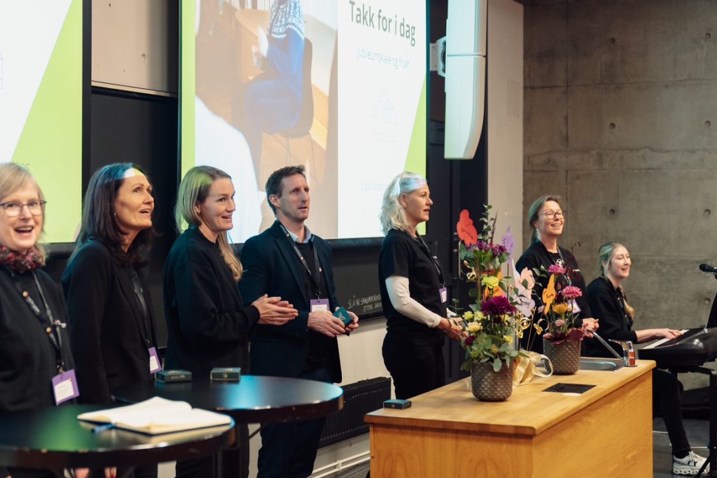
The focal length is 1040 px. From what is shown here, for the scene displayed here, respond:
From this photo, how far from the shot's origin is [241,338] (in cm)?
346

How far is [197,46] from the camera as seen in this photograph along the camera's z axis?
14.8ft

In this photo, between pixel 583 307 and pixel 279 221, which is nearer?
pixel 279 221

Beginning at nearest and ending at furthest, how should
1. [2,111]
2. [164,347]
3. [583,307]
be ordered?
[2,111] → [164,347] → [583,307]

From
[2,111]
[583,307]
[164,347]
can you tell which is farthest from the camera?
[583,307]

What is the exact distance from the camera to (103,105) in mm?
4142

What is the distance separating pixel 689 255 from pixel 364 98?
3.68m

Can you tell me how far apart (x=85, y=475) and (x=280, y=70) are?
10.0ft

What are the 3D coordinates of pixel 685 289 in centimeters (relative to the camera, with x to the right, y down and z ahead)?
(260, 40, 846)

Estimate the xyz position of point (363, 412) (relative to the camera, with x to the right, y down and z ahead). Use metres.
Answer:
(0.03, 1.00, 6.05)

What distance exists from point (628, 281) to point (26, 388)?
22.8 feet

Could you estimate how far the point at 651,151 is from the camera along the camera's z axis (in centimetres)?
859

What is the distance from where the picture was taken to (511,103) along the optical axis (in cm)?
869

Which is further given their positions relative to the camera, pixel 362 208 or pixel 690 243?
pixel 690 243

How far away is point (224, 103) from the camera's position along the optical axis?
186 inches

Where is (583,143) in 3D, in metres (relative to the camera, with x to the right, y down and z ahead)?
(1.88, -0.80, 8.79)

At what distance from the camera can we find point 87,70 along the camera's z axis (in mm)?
3887

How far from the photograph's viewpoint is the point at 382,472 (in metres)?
3.32

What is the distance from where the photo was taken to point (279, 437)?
395cm

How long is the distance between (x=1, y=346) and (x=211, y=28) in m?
2.61

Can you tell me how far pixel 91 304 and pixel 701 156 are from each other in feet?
22.0

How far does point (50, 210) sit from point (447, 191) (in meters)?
4.50

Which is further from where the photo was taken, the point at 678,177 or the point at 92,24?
the point at 678,177
